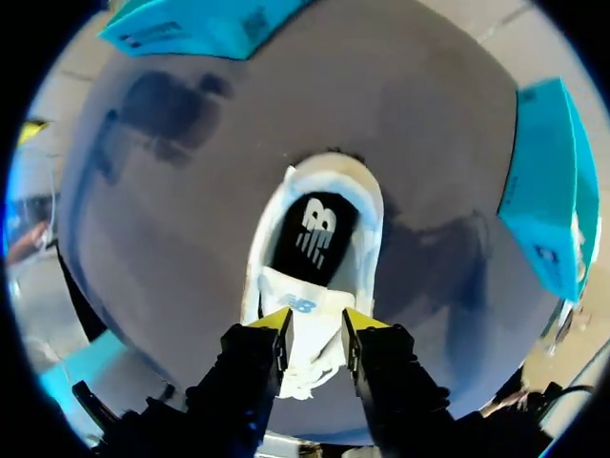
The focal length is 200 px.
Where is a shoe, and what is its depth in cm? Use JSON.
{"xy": [315, 252], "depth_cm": 17.6}
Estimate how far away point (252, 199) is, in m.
0.207
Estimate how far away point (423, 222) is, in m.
0.214
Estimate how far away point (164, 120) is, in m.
0.183
